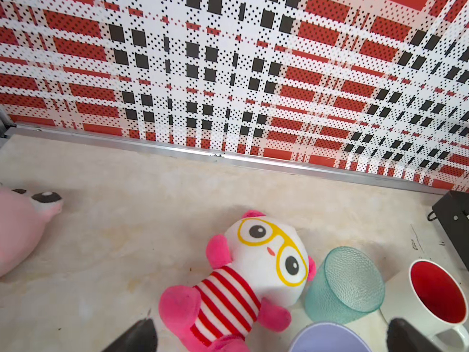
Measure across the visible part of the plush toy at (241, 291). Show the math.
Physical size ≈ 11.3 cm
Edges: (209, 262), (284, 329)
Apparent size = √((284 - 209)² + (329 - 262)²) = 101 px
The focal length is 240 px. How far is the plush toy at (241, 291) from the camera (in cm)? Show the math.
Depth = focal length × physical size / apparent size = 240 × 11.3 / 101 = 26.9 cm
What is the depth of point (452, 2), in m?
0.379
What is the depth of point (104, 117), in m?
0.464
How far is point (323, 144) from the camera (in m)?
0.575
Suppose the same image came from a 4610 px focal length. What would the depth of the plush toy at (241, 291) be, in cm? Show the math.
Depth = focal length × physical size / apparent size = 4610 × 11.3 / 101 = 515.8 cm
